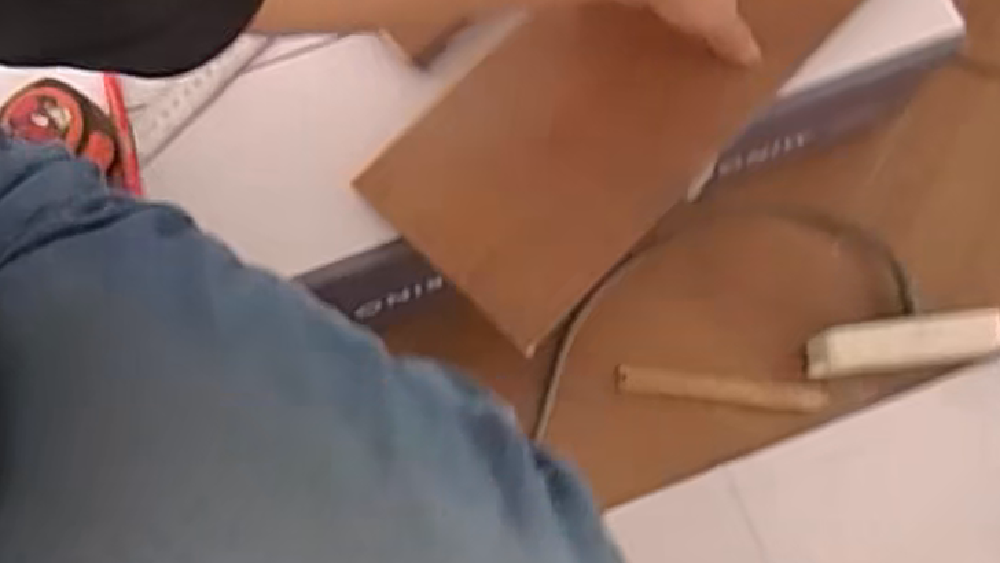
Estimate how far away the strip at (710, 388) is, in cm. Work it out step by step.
Opposite edges: (616, 379), (829, 400)
Physical size ≈ 16.2 cm
Apparent size = √((829 − 616)² + (400 − 379)²) = 214 px
Focal length ≈ 1030 px
Distance from the camera = focal length × physical size / apparent size = 1030 × 16.2 / 214 = 78.0 cm
